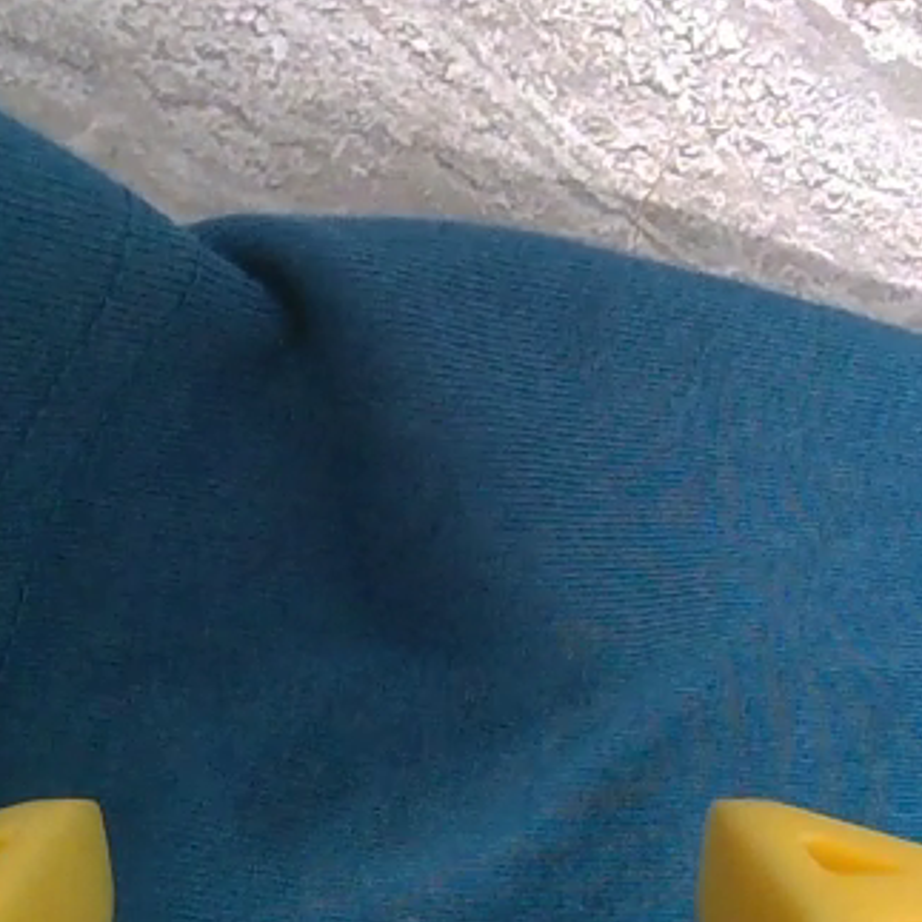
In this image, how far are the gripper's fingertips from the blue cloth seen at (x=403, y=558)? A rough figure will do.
about 0.03 m

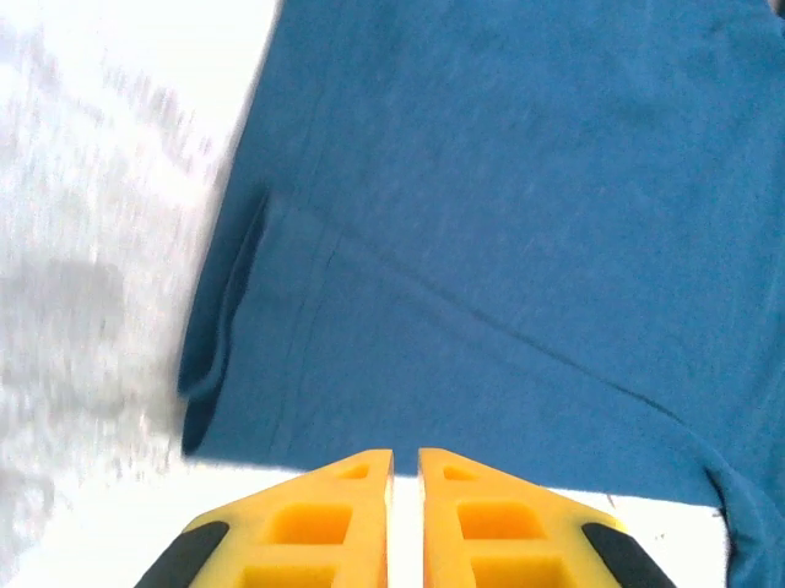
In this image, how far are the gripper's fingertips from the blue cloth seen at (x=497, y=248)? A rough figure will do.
about 0.13 m

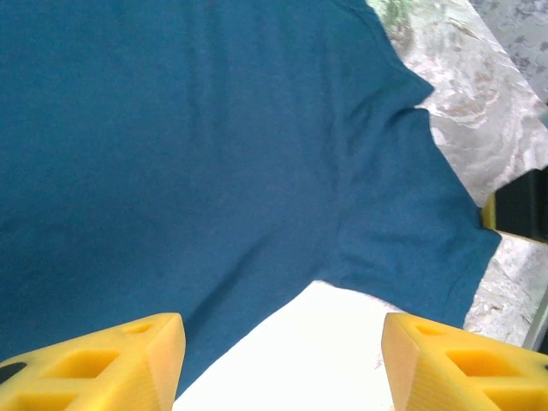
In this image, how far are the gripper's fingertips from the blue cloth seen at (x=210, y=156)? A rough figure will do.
about 0.16 m

